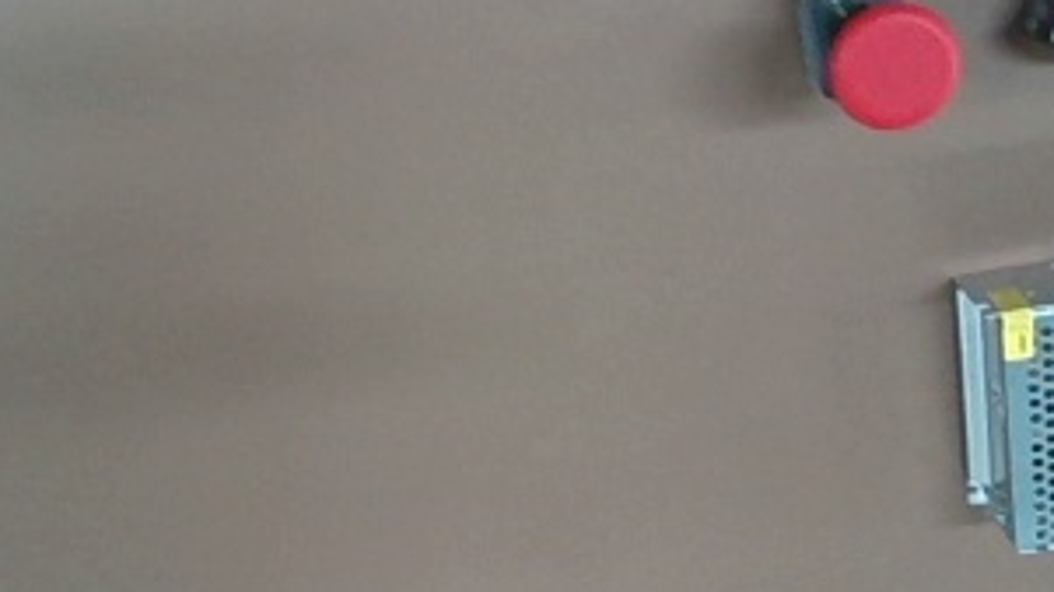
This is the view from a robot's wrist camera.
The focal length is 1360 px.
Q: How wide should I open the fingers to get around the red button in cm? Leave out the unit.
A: 3.9
